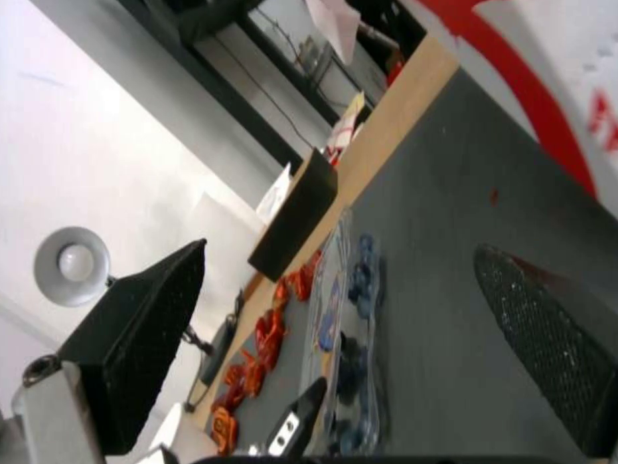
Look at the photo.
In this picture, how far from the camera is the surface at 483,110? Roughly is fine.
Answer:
338 mm
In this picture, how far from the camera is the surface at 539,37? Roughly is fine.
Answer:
109 mm
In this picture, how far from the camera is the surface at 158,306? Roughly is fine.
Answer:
89 mm
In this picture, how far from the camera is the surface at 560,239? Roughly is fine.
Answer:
198 mm
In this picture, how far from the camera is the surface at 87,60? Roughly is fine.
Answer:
734 mm
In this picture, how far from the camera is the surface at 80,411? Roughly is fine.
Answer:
63 mm
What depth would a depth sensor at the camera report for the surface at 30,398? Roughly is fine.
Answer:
62 mm
